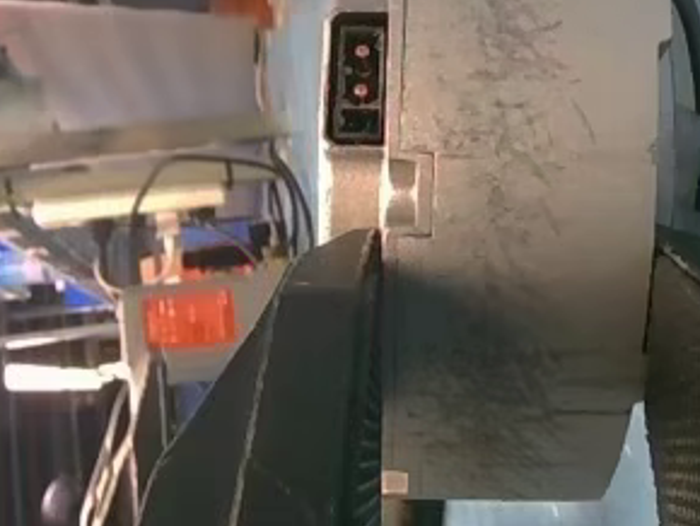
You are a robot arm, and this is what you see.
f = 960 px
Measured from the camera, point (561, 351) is 9.1cm away.
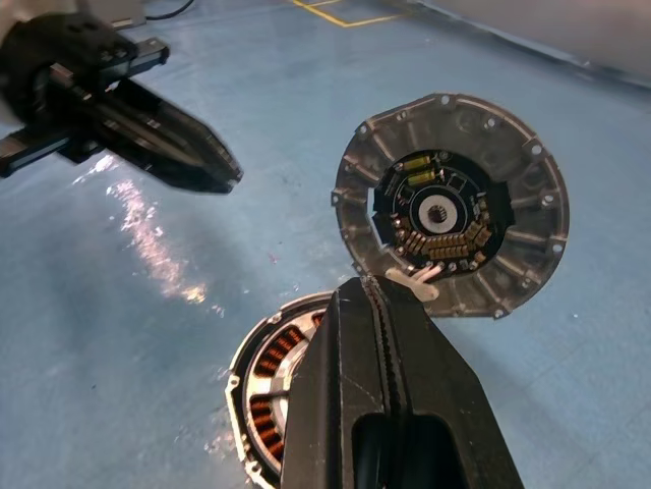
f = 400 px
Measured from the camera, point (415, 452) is 6.2cm away.
